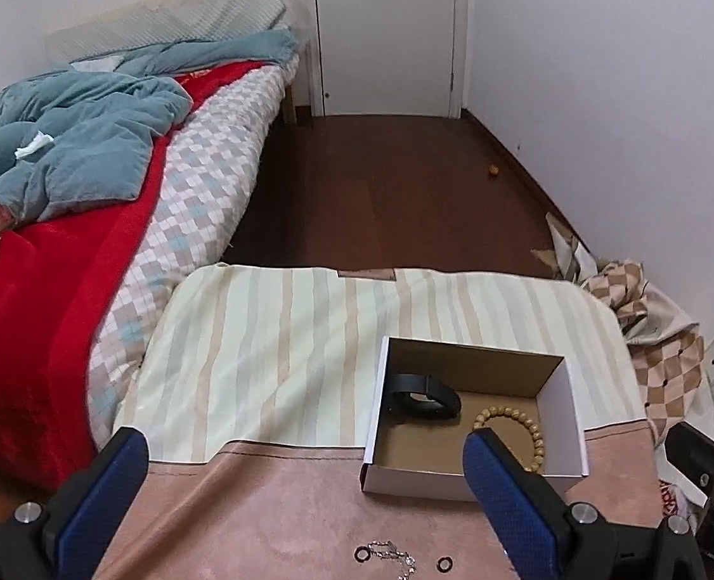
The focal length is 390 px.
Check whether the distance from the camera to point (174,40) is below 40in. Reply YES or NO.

NO.

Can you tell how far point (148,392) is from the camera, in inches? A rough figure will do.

It's 14in away.

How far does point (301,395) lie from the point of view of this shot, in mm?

Roughly 345mm from the viewpoint.

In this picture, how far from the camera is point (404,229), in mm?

I'd say 1354mm.

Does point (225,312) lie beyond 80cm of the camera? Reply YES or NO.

NO.

